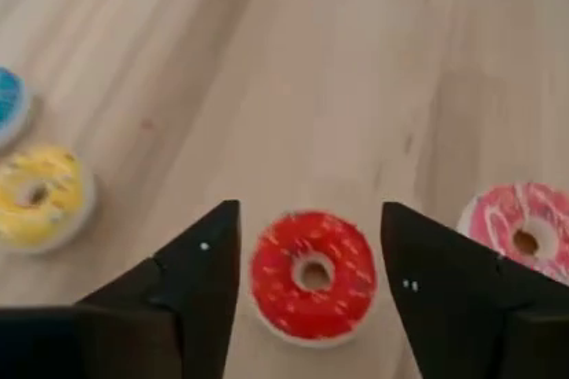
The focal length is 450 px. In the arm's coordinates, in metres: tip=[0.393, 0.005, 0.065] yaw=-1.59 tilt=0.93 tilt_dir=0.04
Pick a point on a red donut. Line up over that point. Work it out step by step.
Red donut: pixel (312, 275)
Spot straight below the gripper: (316, 285)
Error right in the image ≈ -0.001 m
Error up in the image ≈ 0.004 m
Image right, in the arm's axes = (cos(yaw), sin(yaw)) = (cos(-1.59), sin(-1.59)) = (-0.019, -1.000)
Image up, in the arm's axes = (-sin(yaw), cos(yaw)) = (1.000, -0.019)
Move = error right × image right + error up × image up = -0.001 × (-0.019, -1.000) + 0.004 × (1.000, -0.019) = (0.004, 0.001) m
Target = tip + move = (0.393, 0.005) + (0.004, 0.001) = (0.397, 0.006) m
Length of the move = √(0.004² + 0.001²) = 0.004 m
Lined up to begin with (within 0.02 m)? 0.004 < 0.02, so yes
